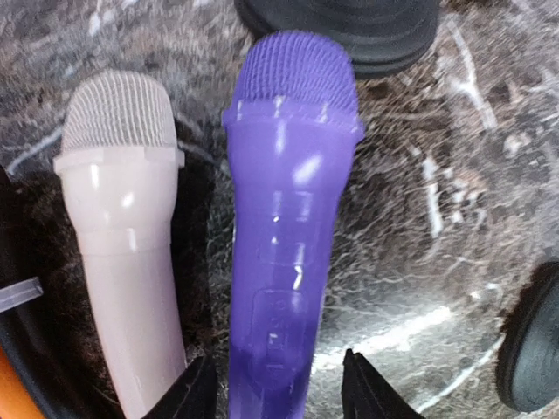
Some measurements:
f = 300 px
Measured from the camera, the farther of the spot at (209, 190) and the beige microphone at (122, 201) is the spot at (209, 190).
A straight line from the beige microphone at (122, 201) to the purple microphone at (288, 218) would be five centimetres long.
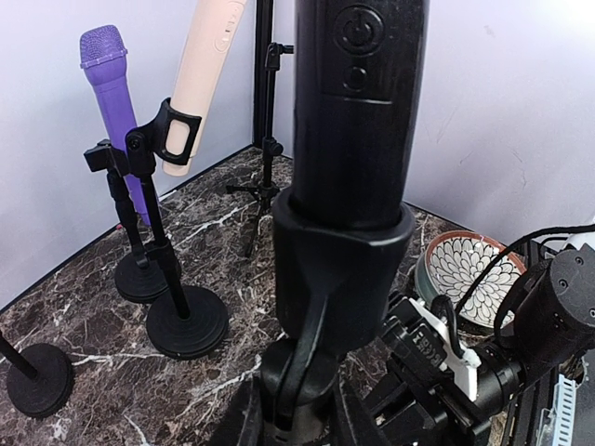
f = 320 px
Measured from the camera, the farther of the mic at (361, 111) and the spot at (500, 246) is the spot at (500, 246).
A straight line from the spot at (456, 115) to the mic at (361, 111) would be sixty-four centimetres long.
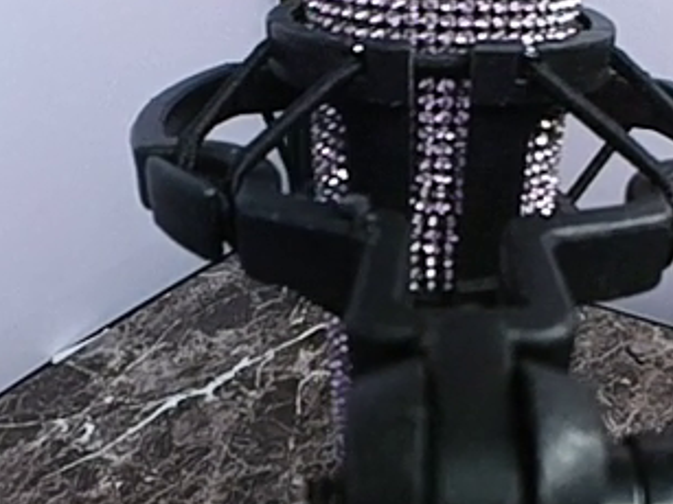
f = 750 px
Measured from the camera, the farther of the spot at (246, 38) and the spot at (277, 364) is the spot at (246, 38).
A straight line from the spot at (38, 323) to the spot at (671, 242) would be sixty-three centimetres long.
